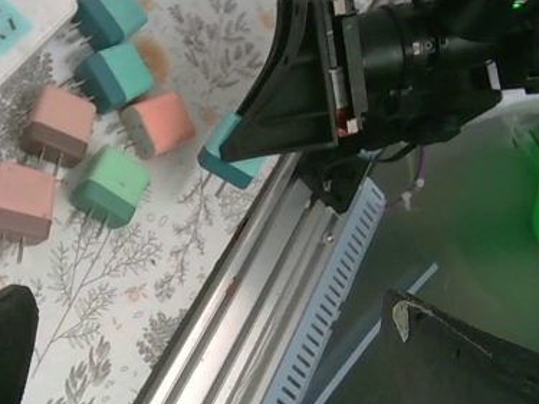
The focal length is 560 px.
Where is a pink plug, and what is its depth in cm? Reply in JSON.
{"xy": [157, 122], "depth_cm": 42.6}
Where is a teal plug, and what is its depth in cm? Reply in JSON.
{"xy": [112, 76], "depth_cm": 41.1}
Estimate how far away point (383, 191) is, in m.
0.610
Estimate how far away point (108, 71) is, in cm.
41.0
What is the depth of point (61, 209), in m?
0.400
